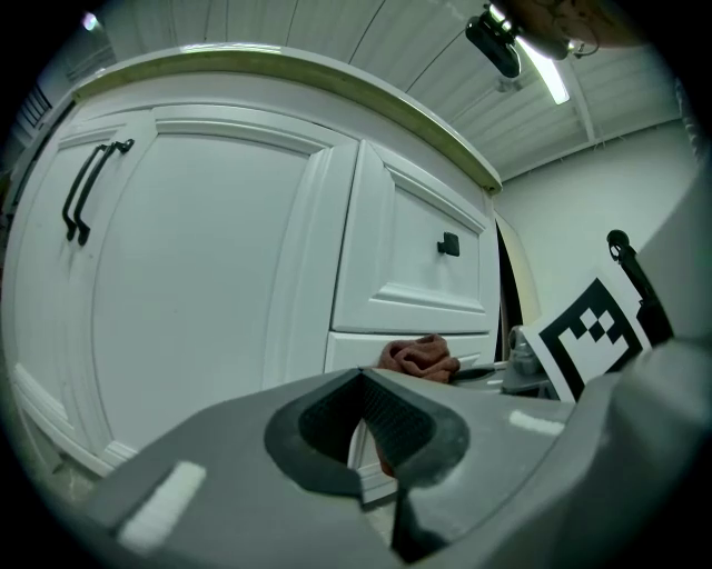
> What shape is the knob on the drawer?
Roughly square
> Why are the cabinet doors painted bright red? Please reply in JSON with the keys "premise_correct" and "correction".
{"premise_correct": false, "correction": "The cabinet doors are white, not bright red."}
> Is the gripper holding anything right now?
No, it looks empty
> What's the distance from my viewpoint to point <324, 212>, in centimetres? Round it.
15
